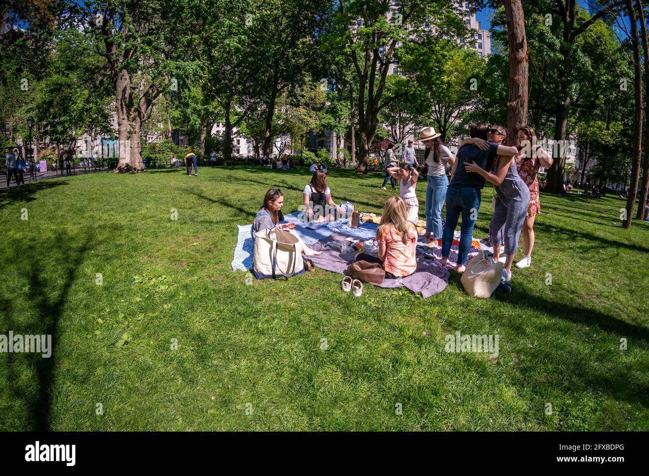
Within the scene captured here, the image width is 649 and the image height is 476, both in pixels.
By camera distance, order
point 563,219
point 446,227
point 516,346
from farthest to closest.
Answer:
point 563,219
point 446,227
point 516,346

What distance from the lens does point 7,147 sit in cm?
3266

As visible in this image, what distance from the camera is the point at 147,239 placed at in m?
7.45

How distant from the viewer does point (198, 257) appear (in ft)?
21.2

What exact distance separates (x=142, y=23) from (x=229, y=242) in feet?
73.8

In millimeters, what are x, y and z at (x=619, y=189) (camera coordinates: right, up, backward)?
(33057, 5393, -39469)

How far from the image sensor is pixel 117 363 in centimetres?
372

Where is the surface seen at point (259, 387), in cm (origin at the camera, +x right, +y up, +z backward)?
(-62, -144, -340)

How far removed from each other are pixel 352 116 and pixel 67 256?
4415 centimetres

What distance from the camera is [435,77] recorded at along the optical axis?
23.8 m

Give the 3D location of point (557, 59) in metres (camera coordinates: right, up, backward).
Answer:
(12.55, 9.62, -19.00)

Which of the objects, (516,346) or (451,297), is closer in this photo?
(516,346)

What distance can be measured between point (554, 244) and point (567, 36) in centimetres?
1840

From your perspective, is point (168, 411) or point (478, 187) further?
point (478, 187)

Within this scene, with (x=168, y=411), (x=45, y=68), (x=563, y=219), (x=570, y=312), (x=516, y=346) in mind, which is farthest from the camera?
(x=45, y=68)

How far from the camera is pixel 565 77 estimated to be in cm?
1936

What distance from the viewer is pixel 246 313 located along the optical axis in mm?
4602

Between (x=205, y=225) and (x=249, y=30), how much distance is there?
23340 mm

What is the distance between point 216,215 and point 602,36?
28981 millimetres

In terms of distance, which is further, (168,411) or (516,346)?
(516,346)

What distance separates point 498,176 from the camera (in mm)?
5016

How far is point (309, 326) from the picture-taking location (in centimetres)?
435

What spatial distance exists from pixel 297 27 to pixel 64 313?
3009 cm
